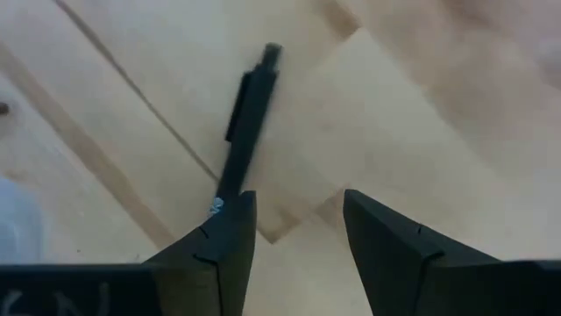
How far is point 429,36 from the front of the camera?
4.30 inches

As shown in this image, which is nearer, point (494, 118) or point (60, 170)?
point (494, 118)

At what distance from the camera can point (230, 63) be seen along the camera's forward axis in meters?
0.121

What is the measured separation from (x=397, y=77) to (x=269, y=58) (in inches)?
2.04

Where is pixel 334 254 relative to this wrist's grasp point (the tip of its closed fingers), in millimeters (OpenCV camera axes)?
(14, 24, 16)

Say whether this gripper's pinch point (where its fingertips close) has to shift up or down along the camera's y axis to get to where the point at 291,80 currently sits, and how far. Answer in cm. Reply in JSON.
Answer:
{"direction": "up", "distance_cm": 5.0}

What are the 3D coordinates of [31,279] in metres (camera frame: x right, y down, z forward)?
(-0.029, 0.014, 0.033)

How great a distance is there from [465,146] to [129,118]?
14.5cm

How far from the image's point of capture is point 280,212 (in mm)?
127

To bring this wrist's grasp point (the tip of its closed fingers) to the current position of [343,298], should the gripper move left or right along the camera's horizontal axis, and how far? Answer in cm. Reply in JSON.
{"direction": "right", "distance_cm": 1.8}

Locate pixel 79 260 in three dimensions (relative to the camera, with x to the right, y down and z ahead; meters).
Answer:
(-0.102, 0.053, 0.145)

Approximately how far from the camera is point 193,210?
0.132 metres

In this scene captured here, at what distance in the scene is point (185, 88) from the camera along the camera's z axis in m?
0.126

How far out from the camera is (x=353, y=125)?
11.8cm

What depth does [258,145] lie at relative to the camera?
0.408 ft

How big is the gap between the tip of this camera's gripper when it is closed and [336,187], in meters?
0.020

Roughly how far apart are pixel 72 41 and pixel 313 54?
0.111 m

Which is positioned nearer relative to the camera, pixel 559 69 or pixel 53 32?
pixel 559 69

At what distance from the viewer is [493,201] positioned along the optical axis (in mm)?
113

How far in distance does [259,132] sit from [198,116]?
0.093ft

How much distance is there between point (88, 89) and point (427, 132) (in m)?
0.151

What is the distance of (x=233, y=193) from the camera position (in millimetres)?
127

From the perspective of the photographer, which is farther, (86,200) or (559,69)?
(86,200)

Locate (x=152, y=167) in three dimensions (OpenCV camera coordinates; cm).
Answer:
(-5.9, 0.5, 13.3)

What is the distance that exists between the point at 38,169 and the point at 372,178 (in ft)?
0.529
